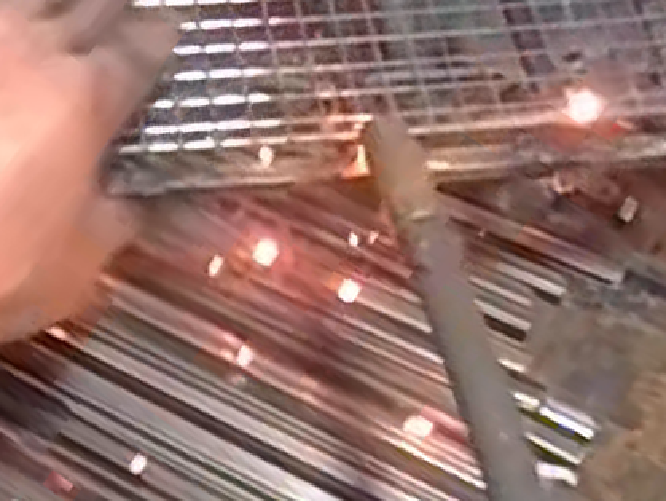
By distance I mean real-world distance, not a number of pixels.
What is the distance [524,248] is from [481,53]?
0.14 m

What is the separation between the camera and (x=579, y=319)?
0.59 metres

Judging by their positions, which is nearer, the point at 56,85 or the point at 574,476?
the point at 56,85

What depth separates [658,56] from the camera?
1.636 feet

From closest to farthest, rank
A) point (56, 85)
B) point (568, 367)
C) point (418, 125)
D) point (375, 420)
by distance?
1. point (56, 85)
2. point (418, 125)
3. point (375, 420)
4. point (568, 367)

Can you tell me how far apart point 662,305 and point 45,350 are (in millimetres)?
278

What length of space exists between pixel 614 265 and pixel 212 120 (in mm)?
227

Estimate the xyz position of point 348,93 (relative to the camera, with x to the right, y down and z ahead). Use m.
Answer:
(0.006, -0.059, 0.479)

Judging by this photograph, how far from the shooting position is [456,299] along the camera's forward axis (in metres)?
0.37

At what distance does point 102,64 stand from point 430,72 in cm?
15.3

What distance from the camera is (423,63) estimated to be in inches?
19.23

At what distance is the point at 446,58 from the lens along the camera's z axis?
491 millimetres

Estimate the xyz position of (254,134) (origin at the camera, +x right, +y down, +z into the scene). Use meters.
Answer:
(-0.028, -0.041, 0.453)

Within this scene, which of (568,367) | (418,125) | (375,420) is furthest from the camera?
(568,367)

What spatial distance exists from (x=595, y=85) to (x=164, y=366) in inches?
7.90

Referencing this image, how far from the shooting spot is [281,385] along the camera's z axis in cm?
52.2

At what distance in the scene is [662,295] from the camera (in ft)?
1.99

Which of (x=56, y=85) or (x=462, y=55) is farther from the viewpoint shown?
(x=462, y=55)

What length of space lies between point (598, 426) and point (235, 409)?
0.520 feet

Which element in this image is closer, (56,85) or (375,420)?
(56,85)

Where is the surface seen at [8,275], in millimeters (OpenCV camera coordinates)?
(-89, 7, 349)

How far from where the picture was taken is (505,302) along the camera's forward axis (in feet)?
1.93

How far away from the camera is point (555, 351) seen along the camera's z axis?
1.903 ft
